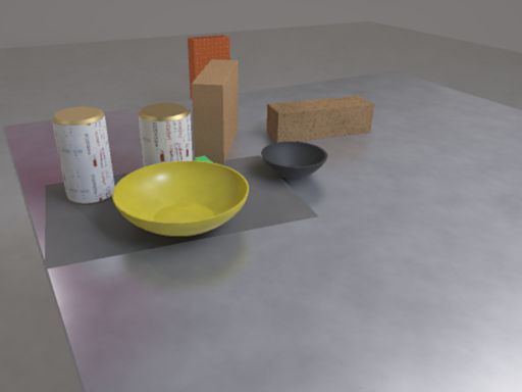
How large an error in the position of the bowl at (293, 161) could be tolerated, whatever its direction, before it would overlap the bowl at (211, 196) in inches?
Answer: 3.0 inches.
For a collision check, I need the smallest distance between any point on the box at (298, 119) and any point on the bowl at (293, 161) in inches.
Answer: 3.0 inches.
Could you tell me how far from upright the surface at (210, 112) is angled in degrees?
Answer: 0 degrees.
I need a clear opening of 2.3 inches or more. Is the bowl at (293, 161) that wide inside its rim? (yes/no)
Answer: Yes.
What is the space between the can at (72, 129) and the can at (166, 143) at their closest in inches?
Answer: 1.9 inches.
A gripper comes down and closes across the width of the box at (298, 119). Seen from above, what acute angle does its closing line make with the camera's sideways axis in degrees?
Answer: 69 degrees.
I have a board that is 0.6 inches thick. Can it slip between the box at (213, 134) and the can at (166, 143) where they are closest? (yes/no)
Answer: Yes.
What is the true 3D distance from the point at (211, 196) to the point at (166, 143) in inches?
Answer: 3.9 inches.
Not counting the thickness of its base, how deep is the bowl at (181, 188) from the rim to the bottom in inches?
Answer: 1.8 inches.
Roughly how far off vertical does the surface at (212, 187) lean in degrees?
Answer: 49 degrees.
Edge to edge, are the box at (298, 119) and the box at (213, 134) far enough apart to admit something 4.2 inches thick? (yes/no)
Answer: No.
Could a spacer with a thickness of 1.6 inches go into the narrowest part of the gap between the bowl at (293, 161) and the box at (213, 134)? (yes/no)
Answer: Yes.
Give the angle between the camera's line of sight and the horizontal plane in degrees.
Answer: 28 degrees.
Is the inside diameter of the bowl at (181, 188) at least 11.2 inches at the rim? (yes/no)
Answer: No.
